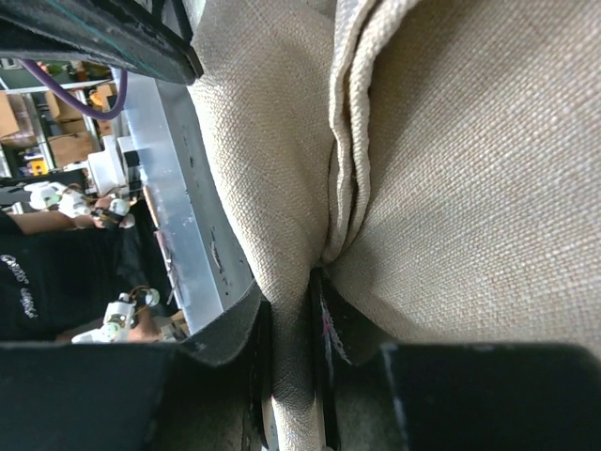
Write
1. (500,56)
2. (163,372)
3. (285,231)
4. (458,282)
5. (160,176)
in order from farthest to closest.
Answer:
(160,176), (285,231), (458,282), (500,56), (163,372)

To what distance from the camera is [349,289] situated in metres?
0.13

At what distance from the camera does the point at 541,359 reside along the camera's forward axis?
0.03 m

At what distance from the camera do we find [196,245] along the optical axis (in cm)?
38.2

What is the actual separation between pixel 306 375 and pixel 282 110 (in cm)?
7.8

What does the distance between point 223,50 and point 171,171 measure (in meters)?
0.33

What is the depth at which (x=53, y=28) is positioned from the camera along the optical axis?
0.08 meters

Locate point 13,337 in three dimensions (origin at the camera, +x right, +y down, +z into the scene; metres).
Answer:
(-0.683, 0.266, 0.869)

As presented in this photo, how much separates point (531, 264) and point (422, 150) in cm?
3.2

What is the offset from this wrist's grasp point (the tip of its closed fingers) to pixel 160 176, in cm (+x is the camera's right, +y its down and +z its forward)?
(-18.3, -8.8, 33.8)

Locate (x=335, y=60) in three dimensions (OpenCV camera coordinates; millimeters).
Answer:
(9, -41, 90)

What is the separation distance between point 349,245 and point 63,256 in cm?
100.6

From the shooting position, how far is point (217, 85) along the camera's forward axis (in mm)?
93

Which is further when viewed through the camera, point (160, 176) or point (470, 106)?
point (160, 176)

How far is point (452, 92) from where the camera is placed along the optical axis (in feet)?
0.23

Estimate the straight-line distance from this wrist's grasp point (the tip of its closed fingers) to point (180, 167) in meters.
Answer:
0.23

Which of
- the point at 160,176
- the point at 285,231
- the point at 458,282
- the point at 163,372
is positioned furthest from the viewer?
the point at 160,176

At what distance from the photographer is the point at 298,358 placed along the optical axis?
0.361 ft

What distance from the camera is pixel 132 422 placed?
30 mm

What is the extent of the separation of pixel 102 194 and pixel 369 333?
36.61 inches

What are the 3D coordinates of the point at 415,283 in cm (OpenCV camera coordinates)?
(3.1, 1.5, 9.8)

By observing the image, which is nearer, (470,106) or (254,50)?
(470,106)

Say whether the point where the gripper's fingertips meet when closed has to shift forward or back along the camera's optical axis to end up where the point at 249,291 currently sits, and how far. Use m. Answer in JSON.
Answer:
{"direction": "back", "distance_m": 0.031}

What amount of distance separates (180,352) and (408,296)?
0.08 meters

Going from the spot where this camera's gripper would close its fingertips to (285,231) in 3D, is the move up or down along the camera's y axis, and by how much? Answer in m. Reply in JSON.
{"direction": "up", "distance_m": 0.019}

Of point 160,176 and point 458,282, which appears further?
point 160,176

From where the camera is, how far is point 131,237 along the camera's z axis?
950mm
